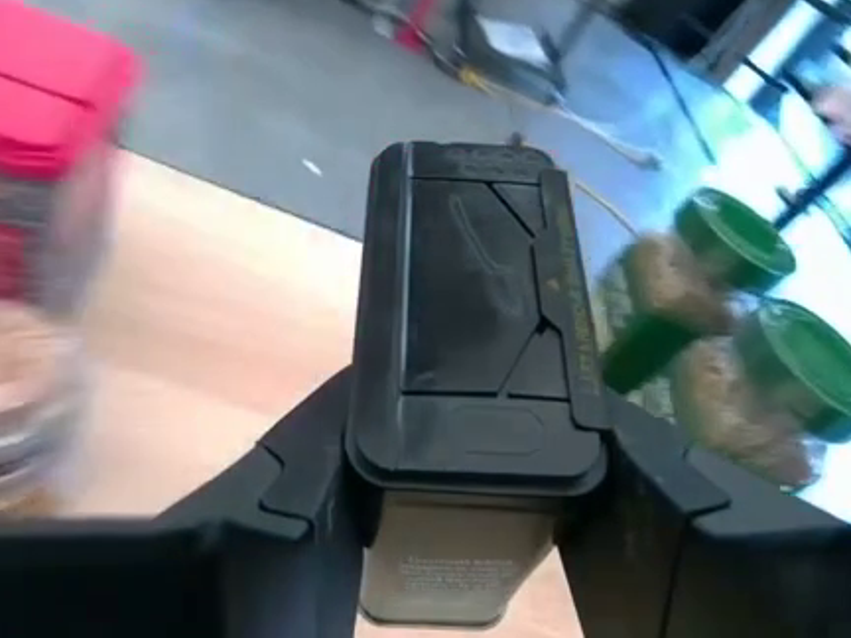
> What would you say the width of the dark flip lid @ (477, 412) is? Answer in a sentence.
I'd put it at 31 millimeters.
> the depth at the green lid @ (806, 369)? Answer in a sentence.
The depth is 184 millimeters.
